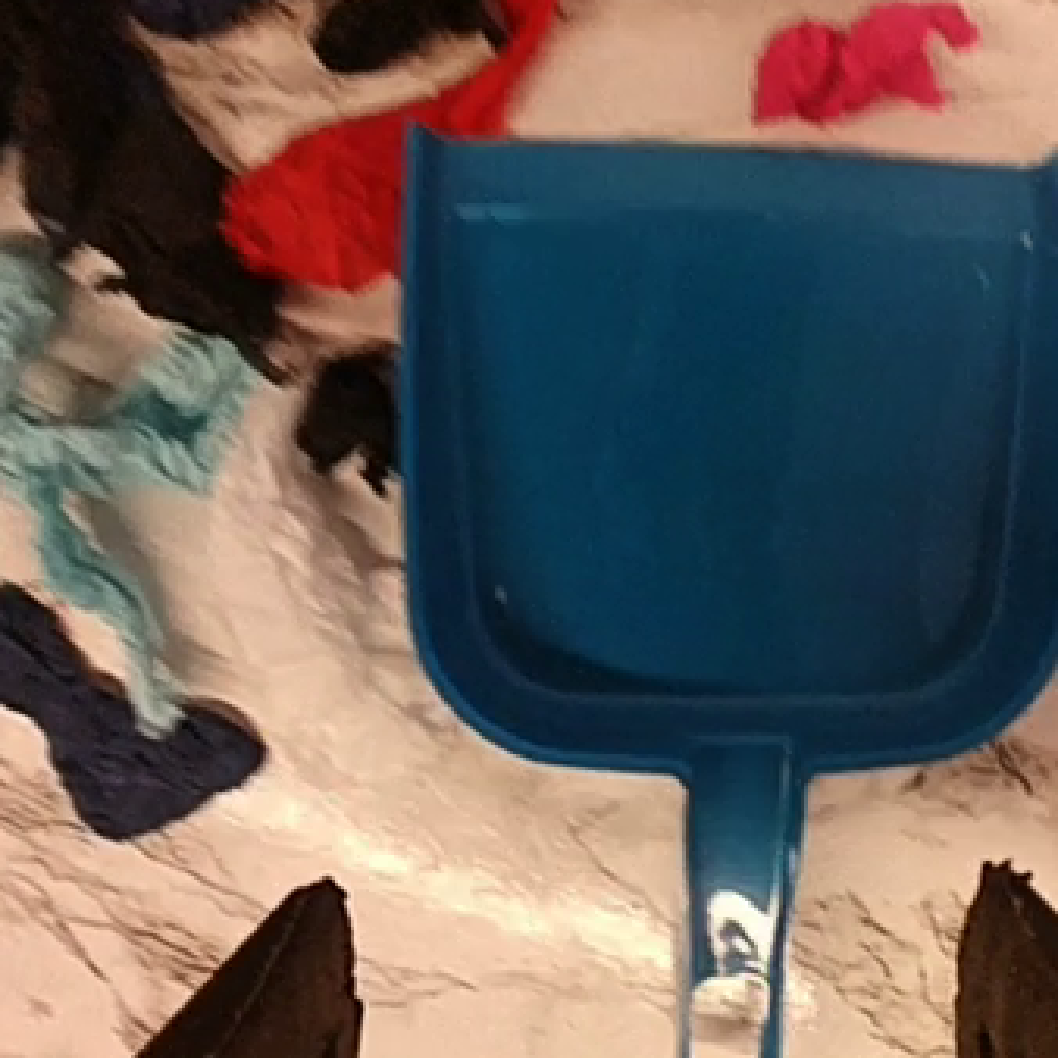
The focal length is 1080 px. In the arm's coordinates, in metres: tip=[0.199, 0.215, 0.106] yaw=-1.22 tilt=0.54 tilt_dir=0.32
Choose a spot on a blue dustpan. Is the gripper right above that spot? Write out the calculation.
Blue dustpan: at (734, 439)
Going straight down, the gripper lands at: (642, 743)
Error right in the picture ~ 0.018 m
Error up in the picture ~ 0.052 m
Picture right, in the arm's axes = (cos(yaw), sin(yaw)) = (cos(-1.22), sin(-1.22)) = (0.344, -0.939)
Picture up, in the arm's axes = (-sin(yaw), cos(yaw)) = (0.939, 0.344)
Move = error right * picture right + error up * picture up = 0.018 * (0.344, -0.939) + 0.052 * (0.939, 0.344) = (0.055, 0.001) m
Goal = tip + move = (0.199, 0.215) + (0.055, 0.001) = (0.254, 0.216) m
Length of the move = sqrt(0.055**2 + 0.001**2) = 0.055 m
Lined up (within 0.02 m)? 0.055 >= 0.02, so no
